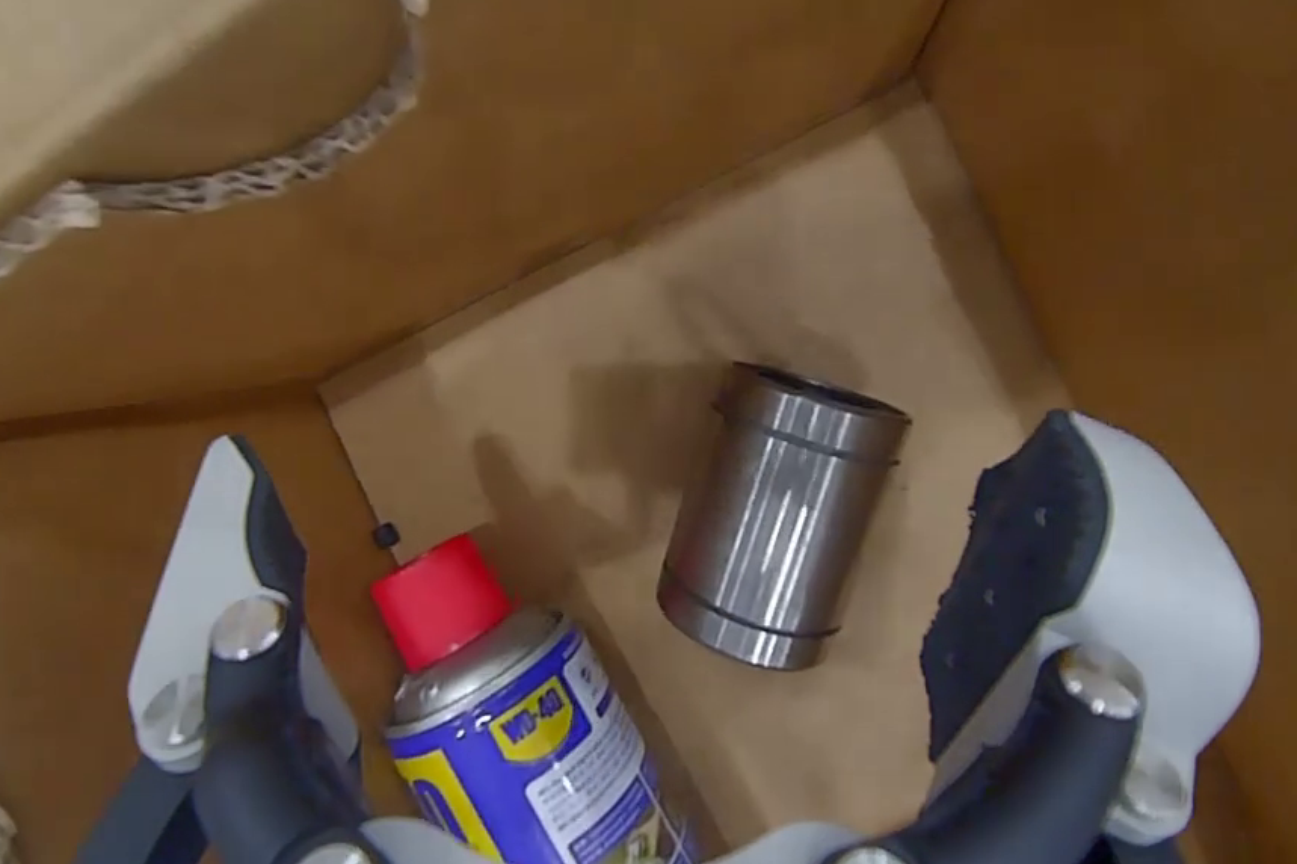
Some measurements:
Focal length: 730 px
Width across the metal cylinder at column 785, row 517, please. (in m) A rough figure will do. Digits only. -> 0.05
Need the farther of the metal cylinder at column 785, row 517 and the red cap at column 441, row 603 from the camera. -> red cap
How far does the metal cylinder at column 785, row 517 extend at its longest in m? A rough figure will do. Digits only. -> 0.07
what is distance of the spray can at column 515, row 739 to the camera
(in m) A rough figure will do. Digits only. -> 0.19
